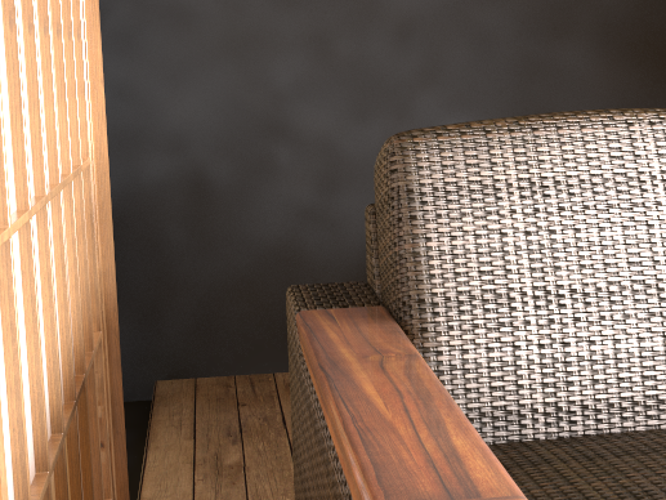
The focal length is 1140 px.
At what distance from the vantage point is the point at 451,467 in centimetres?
93

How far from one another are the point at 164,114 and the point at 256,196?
330 millimetres

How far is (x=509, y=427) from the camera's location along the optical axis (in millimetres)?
1419

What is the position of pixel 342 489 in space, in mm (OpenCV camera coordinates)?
(8, 218, 1053)

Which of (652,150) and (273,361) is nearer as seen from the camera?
(652,150)

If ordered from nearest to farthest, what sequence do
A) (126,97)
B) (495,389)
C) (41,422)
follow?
(41,422) → (495,389) → (126,97)

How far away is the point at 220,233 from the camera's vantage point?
3083mm

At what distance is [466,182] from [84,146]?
0.71m

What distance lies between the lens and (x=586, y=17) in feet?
10.2

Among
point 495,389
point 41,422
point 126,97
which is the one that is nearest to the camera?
point 41,422

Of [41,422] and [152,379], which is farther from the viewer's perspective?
[152,379]

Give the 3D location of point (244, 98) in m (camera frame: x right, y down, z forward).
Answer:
(-0.24, -0.40, 3.03)

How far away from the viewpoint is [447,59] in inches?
121

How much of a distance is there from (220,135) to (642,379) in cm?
181

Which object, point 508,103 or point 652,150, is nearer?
point 652,150

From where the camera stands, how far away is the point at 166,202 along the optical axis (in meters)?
3.05

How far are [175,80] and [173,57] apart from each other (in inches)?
2.4

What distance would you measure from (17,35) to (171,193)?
186cm

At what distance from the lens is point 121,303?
308cm

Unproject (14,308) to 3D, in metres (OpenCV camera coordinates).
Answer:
(-0.31, 0.06, 1.11)

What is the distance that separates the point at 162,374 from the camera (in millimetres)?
3128

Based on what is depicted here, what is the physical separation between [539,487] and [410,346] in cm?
22

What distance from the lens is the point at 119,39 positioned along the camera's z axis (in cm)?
297
